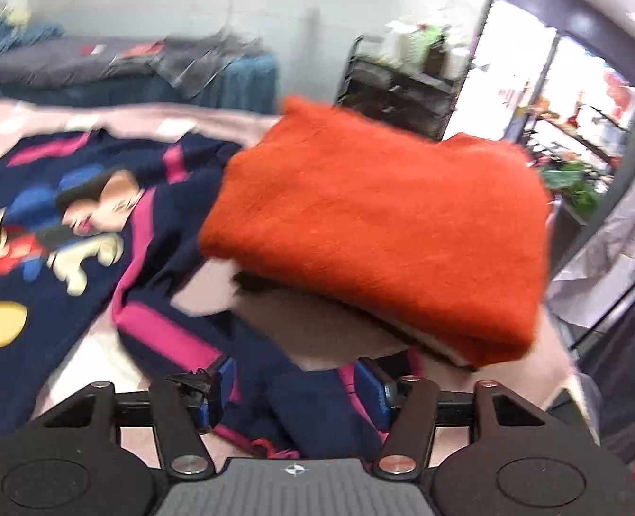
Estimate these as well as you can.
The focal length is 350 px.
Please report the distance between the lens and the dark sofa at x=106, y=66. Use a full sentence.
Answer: The dark sofa at x=106, y=66 is at a depth of 906 mm.
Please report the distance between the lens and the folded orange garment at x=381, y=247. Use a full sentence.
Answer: The folded orange garment at x=381, y=247 is at a depth of 199 mm.
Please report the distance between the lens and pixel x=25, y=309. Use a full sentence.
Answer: Pixel x=25, y=309 is at a depth of 223 mm.
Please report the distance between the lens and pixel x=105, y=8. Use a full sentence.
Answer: Pixel x=105, y=8 is at a depth of 1436 mm.
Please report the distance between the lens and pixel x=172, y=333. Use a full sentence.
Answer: Pixel x=172, y=333 is at a depth of 220 mm.
